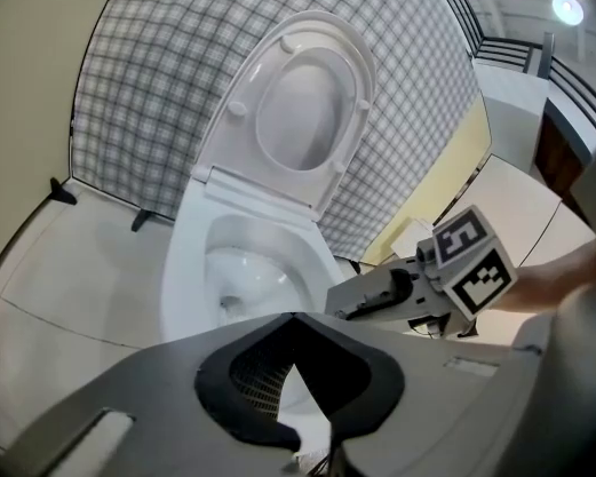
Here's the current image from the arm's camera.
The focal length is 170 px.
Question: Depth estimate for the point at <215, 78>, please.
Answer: 15.7 in.

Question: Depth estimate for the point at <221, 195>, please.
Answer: 13.6 in.

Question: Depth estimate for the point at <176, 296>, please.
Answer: 6.4 in.

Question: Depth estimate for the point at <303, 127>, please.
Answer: 16.5 in.

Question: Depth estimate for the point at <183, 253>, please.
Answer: 8.2 in.

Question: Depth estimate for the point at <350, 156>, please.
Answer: 18.0 in.

